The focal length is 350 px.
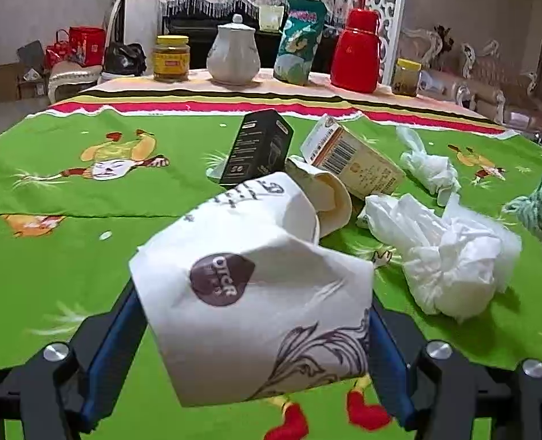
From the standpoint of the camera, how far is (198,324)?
0.07 metres

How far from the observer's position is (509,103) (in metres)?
3.52

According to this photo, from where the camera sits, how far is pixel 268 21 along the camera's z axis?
225.3 cm

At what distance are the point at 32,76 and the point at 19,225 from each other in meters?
3.86

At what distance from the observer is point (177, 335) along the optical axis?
6.8 cm

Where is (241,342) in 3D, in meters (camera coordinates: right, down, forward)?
(-0.006, 0.026, 0.072)

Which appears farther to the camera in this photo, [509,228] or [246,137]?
[509,228]

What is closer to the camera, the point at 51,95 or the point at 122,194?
the point at 122,194

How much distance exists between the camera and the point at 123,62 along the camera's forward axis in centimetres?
213.5

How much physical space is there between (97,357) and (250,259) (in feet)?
0.14

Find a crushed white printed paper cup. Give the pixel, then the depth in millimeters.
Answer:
(249, 292), 76 millimeters

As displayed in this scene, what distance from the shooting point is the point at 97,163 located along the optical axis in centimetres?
38.0

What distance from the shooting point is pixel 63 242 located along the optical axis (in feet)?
0.84

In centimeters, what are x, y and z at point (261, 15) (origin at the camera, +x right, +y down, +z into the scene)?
(-4.8, -146.6, 223.4)

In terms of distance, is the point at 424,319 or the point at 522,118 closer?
the point at 424,319

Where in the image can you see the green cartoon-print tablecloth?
(32, 275)

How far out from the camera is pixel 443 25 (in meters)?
3.18

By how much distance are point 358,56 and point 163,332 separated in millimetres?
954

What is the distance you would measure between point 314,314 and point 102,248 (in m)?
0.23
